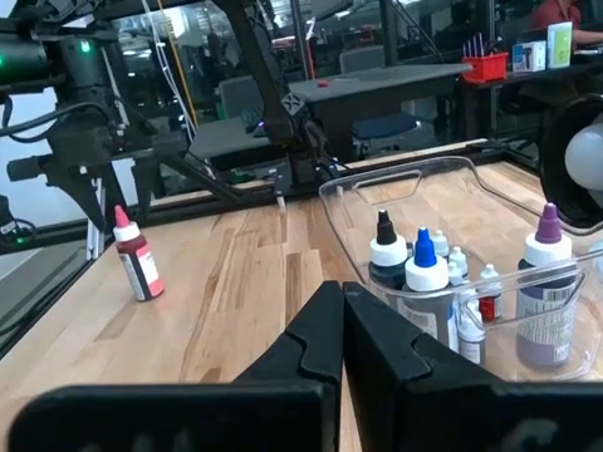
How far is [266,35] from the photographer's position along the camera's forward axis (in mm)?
634

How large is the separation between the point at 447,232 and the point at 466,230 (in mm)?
23

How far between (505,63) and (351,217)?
2.57 metres

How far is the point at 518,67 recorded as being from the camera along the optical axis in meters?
2.66

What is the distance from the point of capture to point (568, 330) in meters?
0.27

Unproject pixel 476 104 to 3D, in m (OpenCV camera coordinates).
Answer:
(1.208, -0.835, 2.783)

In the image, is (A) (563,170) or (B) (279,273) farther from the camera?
(B) (279,273)

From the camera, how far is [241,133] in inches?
51.43

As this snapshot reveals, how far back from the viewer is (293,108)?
694 millimetres

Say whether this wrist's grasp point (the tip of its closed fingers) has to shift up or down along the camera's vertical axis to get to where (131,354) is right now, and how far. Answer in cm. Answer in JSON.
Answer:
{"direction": "down", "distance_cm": 11.0}

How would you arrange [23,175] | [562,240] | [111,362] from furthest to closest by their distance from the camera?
[23,175], [111,362], [562,240]

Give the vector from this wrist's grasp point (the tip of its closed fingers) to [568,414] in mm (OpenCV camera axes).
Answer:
(12, -2, -74)

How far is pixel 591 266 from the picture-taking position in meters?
0.24

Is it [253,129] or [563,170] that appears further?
[253,129]

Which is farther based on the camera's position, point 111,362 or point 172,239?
point 172,239

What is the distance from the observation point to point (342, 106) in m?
1.12

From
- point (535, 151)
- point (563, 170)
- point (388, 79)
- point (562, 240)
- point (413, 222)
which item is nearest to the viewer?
point (562, 240)

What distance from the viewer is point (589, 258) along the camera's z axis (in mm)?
241

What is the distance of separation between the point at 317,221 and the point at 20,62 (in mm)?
415

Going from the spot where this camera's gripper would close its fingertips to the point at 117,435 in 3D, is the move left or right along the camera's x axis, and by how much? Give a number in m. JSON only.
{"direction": "left", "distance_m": 0.028}

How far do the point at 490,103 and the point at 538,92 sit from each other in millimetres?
306

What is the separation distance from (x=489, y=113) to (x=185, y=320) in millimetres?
2906

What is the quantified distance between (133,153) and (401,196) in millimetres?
418

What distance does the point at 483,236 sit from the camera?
0.50m

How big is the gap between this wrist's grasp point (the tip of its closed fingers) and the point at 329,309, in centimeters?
2.4

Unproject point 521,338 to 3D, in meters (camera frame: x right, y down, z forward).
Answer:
(0.158, 0.080, 0.288)

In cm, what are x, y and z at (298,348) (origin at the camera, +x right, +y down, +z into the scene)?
(0.0, 2.1, 6.8)
